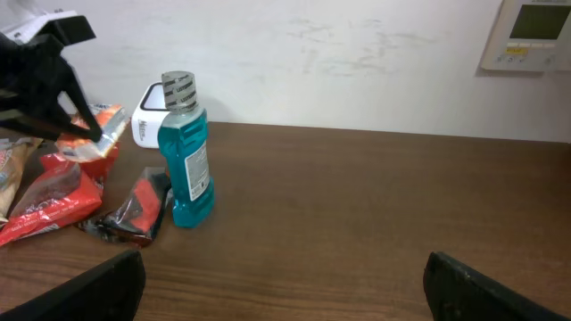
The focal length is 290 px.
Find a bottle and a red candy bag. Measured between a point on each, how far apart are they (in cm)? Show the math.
Bottle: at (183, 130), depth ≈ 28.7 cm
Red candy bag: at (60, 200), depth ≈ 32.3 cm
Gap across the image ≈ 17.0 cm
Depth gap = 32.3 - 28.7 = 3.6 cm
Total distance = √(gap across the image² + depth gap²) = √(17.0² + 3.6²) = 17.4 cm
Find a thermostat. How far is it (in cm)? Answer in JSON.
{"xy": [532, 28], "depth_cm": 50.2}
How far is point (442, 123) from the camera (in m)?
0.607
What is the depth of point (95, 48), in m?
0.580
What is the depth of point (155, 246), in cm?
32.2
